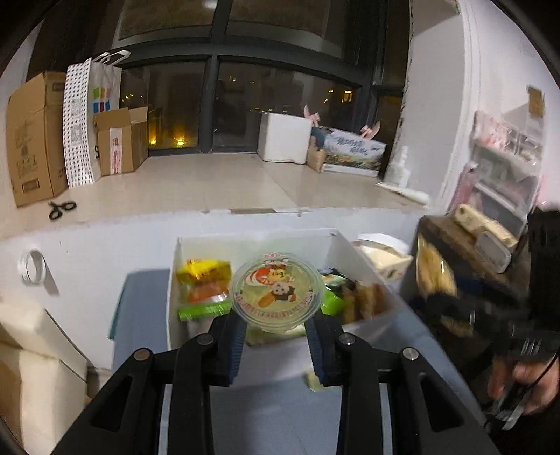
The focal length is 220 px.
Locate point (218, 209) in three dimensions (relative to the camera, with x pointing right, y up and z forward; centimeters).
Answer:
(-10.8, 6.1, 39.2)

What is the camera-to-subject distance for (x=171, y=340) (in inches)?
6.97

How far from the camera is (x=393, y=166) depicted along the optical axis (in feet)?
2.36

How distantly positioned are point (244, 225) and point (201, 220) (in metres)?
0.08

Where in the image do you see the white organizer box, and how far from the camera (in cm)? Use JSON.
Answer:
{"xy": [173, 280], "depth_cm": 24.8}

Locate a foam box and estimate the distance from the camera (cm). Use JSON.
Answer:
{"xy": [285, 138], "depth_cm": 70.3}

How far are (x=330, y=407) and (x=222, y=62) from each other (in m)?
1.06

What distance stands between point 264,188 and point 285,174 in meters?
0.16

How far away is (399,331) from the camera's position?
34.6 cm

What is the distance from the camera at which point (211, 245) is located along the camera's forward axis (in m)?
0.34

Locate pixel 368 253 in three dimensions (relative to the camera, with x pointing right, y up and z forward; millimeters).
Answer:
(190, -22, 418)

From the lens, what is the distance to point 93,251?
1.078 ft

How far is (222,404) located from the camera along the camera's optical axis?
0.22m

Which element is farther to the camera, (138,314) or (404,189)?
(404,189)

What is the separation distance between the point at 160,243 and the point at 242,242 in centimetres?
17.2

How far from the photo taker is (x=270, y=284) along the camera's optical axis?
0.355ft

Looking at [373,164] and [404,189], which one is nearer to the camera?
[404,189]

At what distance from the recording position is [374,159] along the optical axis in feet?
2.57

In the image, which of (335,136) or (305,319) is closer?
(305,319)

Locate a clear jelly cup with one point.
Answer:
(277, 291)
